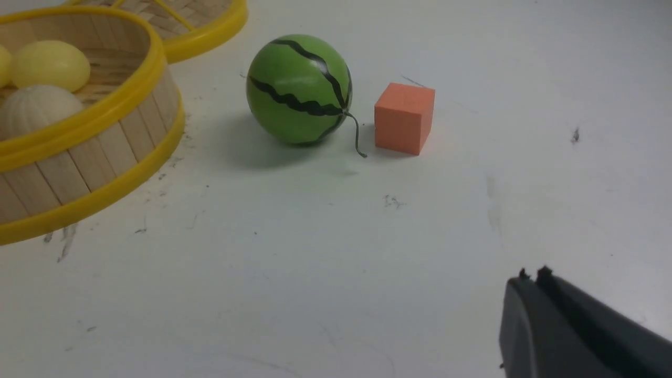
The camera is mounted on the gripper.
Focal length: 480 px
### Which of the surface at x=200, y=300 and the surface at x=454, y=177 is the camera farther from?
The surface at x=454, y=177

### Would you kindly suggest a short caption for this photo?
Striped green ball and orange block on a table

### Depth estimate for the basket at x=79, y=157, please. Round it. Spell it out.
Thirty-one centimetres

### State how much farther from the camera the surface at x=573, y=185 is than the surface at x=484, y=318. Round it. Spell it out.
Seven centimetres

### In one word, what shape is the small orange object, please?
Cube

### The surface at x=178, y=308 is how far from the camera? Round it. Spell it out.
Twenty-eight centimetres

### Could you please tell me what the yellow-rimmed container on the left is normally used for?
Holding or carrying things

